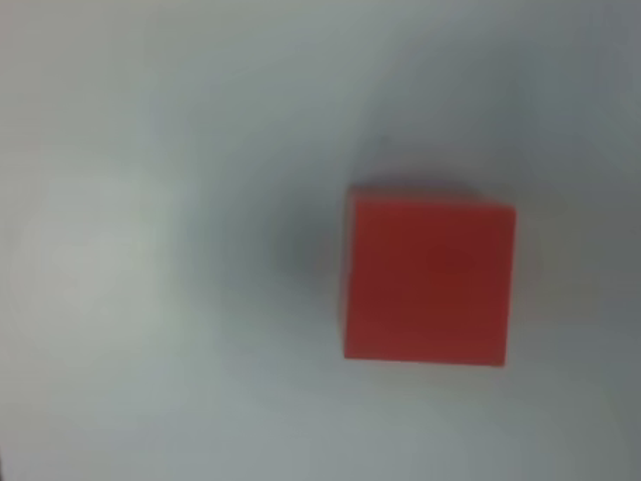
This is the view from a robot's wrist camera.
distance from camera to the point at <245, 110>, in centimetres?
That's 22.8 centimetres.

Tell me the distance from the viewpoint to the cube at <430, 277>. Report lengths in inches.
That's 7.9 inches.

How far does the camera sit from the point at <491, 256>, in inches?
Around 7.9 inches.

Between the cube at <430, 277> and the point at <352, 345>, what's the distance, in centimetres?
About 2.5 centimetres apart.

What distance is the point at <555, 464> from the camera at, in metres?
Roughly 0.237 metres from the viewpoint.

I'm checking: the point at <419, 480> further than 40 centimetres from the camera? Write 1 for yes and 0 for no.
0

